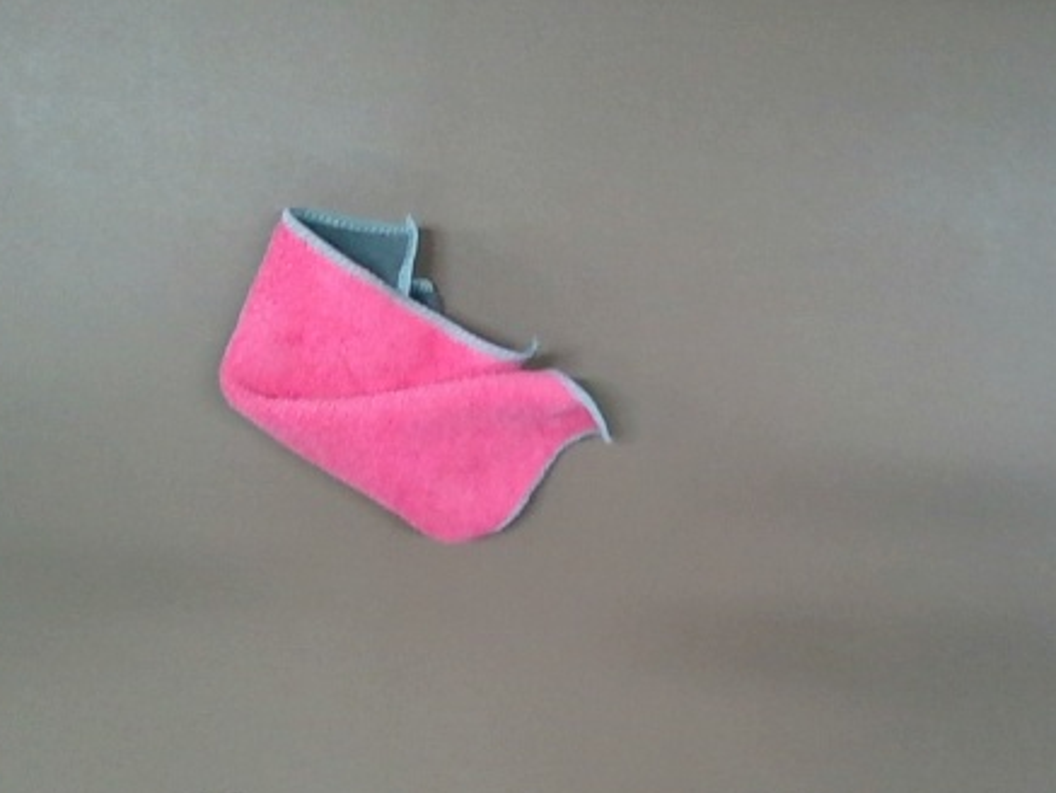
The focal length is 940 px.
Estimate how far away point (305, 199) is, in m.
0.473
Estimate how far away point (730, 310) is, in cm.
48.7
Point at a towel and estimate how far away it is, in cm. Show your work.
Position in the image: (402, 373)
Endpoints: (264, 258), (523, 508)
Size in the image = √((523 − 264)² + (508 − 258)²) = 360 px
Physical size ≈ 18.0 cm
Distance = focal length × physical size ÷ size in the image = 940 × 18.0 ÷ 360 = 47.0 cm
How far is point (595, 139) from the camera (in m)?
0.468
